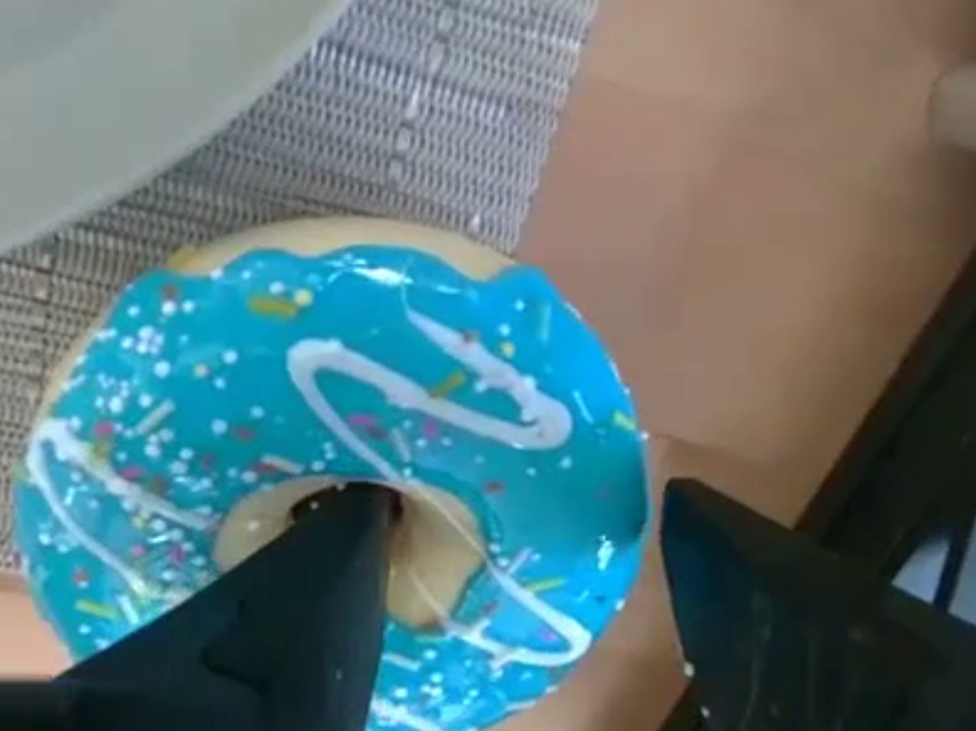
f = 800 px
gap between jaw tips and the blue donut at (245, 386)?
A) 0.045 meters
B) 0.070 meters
A
